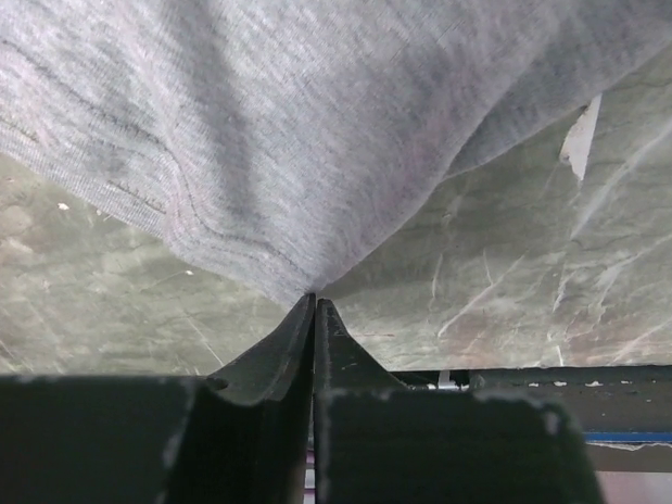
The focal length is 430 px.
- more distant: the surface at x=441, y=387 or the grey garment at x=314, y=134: The surface at x=441, y=387.
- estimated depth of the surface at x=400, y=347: 7 inches.
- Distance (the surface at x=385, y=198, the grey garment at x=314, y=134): 1 inch.
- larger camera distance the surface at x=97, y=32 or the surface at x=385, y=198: The surface at x=385, y=198.
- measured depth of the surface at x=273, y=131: 4 inches.
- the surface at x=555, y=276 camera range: 5 inches.
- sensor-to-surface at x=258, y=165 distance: 4 inches.
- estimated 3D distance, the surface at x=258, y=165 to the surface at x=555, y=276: 4 inches.
